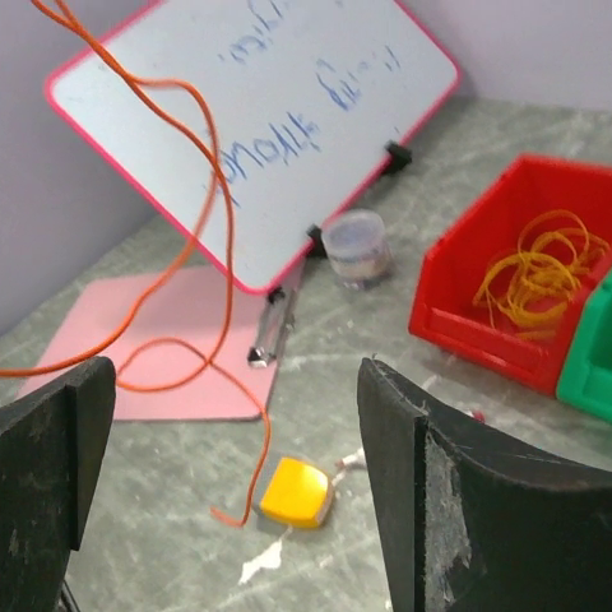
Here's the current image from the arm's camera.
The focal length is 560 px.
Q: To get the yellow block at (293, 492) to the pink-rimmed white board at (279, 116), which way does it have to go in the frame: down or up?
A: Up
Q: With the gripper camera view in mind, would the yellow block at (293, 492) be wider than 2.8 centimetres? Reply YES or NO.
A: YES
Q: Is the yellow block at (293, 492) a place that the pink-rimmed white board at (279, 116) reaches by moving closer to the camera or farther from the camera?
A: Closer
